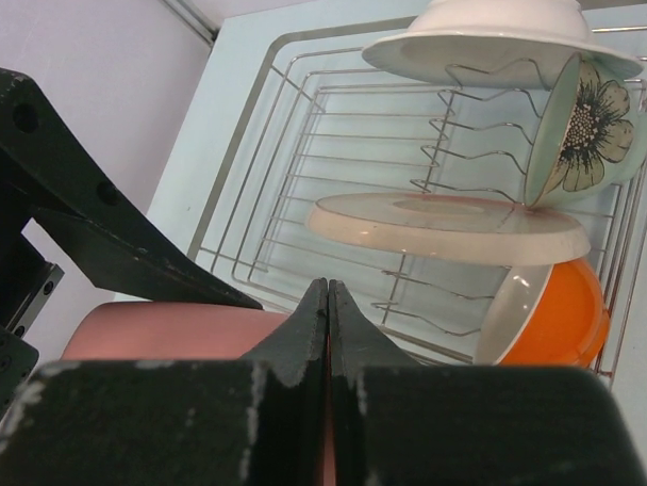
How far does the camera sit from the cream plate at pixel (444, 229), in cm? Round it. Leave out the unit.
23
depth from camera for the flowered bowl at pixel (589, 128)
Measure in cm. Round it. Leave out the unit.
26
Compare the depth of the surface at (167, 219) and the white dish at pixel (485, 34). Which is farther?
surface at (167, 219)
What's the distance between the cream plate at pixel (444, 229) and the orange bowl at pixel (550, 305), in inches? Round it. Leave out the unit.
3
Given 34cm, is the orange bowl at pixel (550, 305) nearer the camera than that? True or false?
true
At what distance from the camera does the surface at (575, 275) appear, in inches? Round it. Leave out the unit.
10
